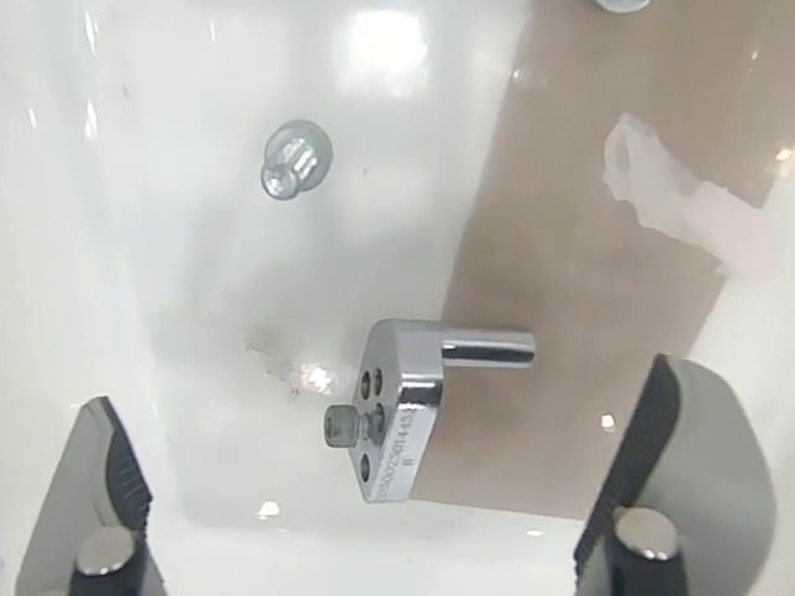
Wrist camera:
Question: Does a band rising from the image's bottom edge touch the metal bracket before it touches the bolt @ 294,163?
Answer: yes

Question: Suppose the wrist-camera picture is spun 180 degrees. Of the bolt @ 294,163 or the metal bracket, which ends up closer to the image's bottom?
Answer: the bolt

